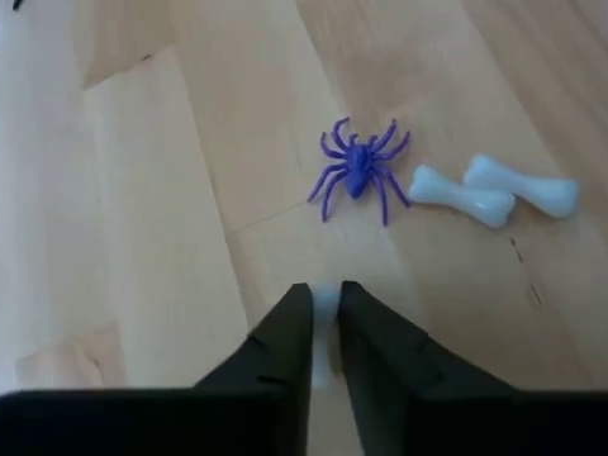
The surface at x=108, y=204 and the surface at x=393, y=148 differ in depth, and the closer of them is the surface at x=393, y=148.
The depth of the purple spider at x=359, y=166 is 11cm.
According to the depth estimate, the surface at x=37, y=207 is 14cm from the camera.
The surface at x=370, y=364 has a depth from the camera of 8cm.
